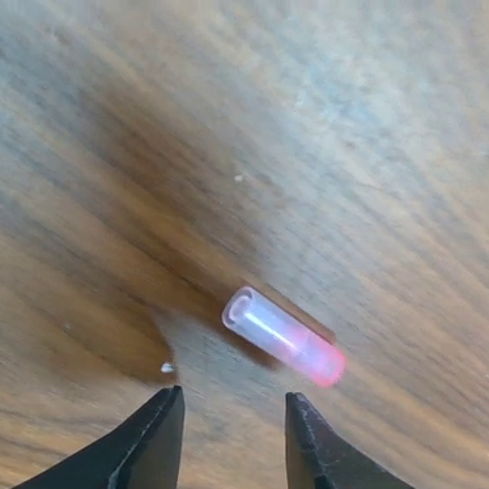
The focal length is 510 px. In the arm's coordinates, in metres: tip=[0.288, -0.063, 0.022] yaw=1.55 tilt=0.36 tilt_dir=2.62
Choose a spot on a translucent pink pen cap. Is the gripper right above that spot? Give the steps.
Translucent pink pen cap: at (281, 337)
Where the gripper would land: (226, 375)
Offset right in the picture ≈ 0.016 m
Offset up in the picture ≈ 0.017 m
Picture right, in the arm's axes = (cos(yaw), sin(yaw)) = (cos(1.55), sin(1.55)) = (0.021, 1.000)
Picture up, in the arm's axes = (-sin(yaw), cos(yaw)) = (-1.000, 0.021)
Move = offset right × picture right + offset up × picture up = 0.016 × (0.021, 1.000) + 0.017 × (-1.000, 0.021) = (-0.017, 0.016) m
Target = tip + move = (0.288, -0.063) + (-0.017, 0.016) = (0.271, -0.047) m
Distance to move = √((-0.017)² + 0.016²) = 0.023 m
Lined up (within 0.02 m)? 0.023 ≥ 0.02, so no
